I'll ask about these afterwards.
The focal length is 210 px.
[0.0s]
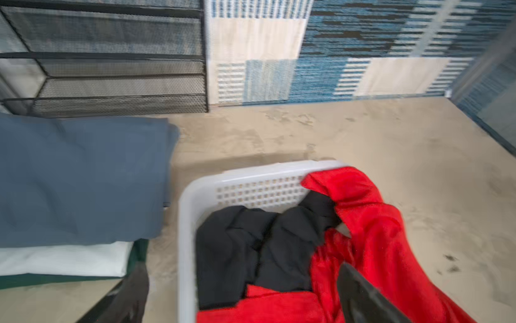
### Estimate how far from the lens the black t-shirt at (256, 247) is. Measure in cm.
Around 28.7 centimetres.

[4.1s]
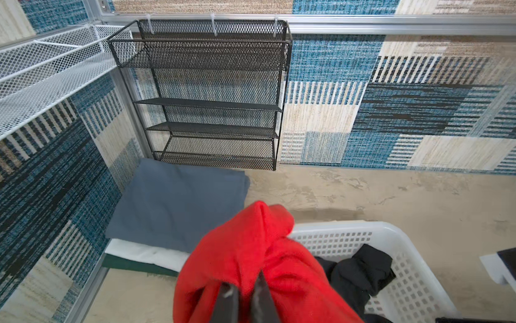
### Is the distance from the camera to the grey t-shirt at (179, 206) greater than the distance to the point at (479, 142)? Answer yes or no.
No.

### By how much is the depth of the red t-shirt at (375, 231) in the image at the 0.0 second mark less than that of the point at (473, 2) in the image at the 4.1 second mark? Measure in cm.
15.3 centimetres.

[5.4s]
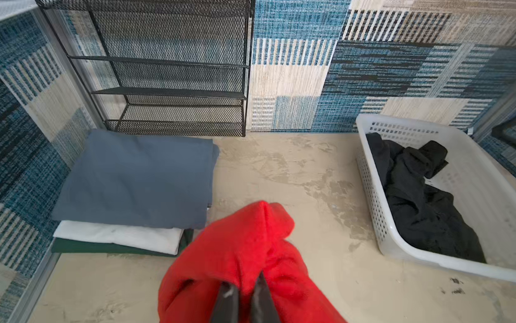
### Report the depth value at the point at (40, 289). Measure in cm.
Around 34.3 centimetres.

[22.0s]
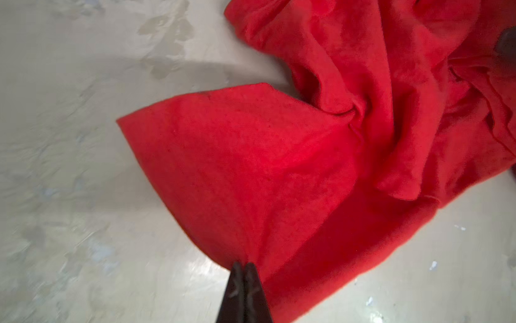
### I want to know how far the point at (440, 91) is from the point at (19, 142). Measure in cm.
Around 36.5 centimetres.

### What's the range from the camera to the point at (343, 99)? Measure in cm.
Around 18.3 centimetres.

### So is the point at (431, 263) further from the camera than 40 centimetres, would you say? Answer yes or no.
No.

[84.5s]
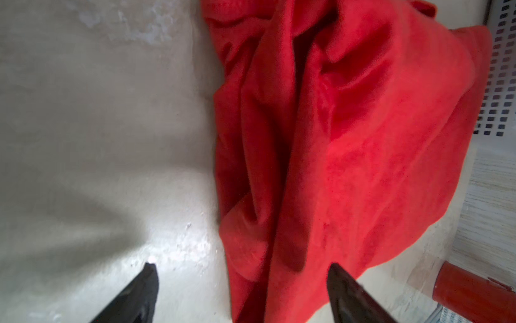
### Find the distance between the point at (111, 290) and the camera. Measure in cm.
Around 10.1 centimetres.

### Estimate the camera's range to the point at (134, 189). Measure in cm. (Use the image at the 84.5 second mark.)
Around 9.9 centimetres.

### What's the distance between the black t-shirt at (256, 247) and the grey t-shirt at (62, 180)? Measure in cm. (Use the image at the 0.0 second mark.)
Around 29.7 centimetres.

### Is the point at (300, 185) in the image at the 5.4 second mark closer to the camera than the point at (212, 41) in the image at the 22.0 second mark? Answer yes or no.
No.

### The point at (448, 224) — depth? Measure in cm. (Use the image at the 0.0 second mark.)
Around 42.7 centimetres.

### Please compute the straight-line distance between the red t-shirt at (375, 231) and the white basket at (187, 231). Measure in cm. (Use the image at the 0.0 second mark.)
Around 23.8 centimetres.

